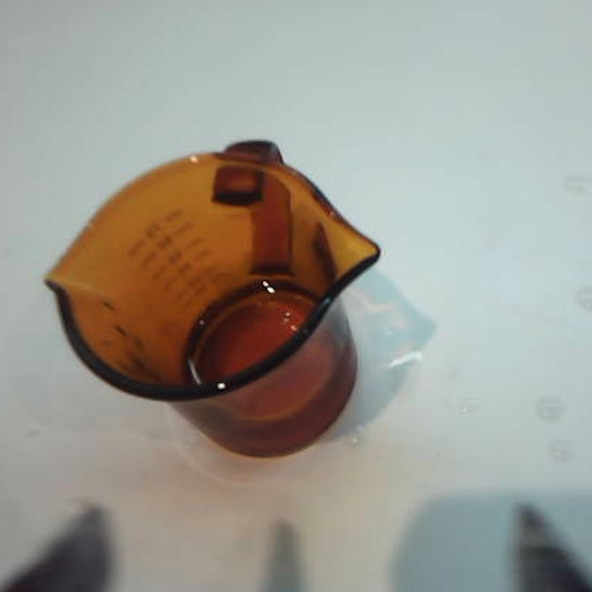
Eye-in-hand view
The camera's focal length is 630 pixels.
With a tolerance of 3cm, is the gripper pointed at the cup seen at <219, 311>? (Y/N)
N
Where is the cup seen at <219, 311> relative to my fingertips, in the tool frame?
left: 3.8cm, down: 2.6cm and forward: 8.9cm
